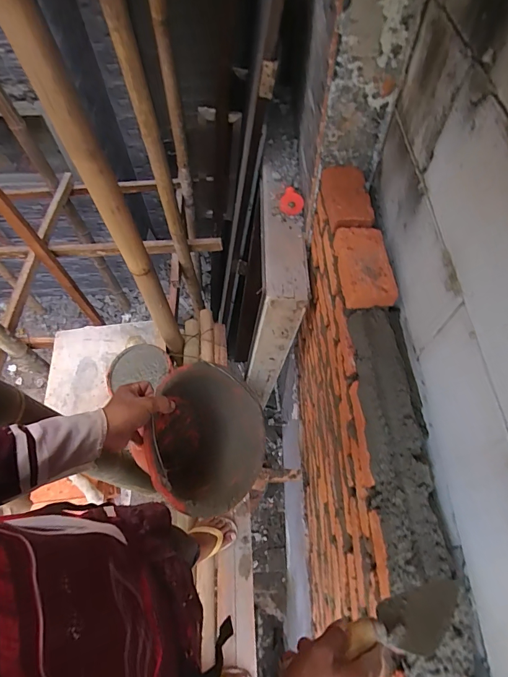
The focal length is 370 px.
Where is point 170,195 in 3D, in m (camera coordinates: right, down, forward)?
(-0.358, -0.617, 1.584)

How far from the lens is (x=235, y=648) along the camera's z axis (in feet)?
3.674

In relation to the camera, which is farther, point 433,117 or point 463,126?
point 433,117

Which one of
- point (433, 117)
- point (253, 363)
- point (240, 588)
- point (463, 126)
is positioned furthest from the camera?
point (253, 363)

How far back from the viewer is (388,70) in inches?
31.12

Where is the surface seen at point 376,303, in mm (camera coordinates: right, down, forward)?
(266, -76, 798)

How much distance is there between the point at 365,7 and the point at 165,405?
812 millimetres

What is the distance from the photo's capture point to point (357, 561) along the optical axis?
778 mm

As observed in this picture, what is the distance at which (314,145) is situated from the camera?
1.001 meters

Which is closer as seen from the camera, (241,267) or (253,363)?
(253,363)

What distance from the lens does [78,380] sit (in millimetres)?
1635

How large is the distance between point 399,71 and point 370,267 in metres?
0.416

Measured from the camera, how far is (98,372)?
1645 millimetres

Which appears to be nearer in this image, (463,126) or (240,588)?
(463,126)

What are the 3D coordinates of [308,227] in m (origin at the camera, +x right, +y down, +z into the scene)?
(0.181, -0.372, 1.231)

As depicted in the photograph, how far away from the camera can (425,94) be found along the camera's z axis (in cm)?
71.7

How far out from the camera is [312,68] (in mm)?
1008

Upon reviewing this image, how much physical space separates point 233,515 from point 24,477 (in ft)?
3.423

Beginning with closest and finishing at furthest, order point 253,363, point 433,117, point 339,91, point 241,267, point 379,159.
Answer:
point 433,117 → point 339,91 → point 379,159 → point 253,363 → point 241,267

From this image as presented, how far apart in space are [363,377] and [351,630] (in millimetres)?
427

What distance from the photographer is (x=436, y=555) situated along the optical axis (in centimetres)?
57.9

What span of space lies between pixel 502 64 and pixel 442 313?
0.365 metres

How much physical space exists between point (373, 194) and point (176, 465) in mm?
886
